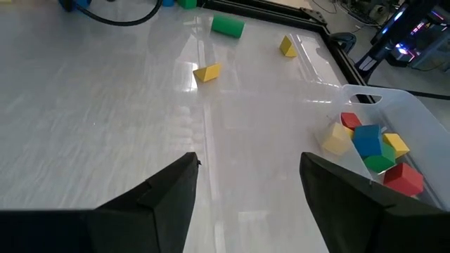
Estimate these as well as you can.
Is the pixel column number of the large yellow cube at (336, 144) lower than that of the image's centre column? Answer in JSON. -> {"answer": "no"}
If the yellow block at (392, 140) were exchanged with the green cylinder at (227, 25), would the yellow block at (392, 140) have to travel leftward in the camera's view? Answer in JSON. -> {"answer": "yes"}
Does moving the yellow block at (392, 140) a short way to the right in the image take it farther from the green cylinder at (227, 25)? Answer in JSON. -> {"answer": "yes"}
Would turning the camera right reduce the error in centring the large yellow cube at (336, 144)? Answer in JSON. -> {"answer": "yes"}
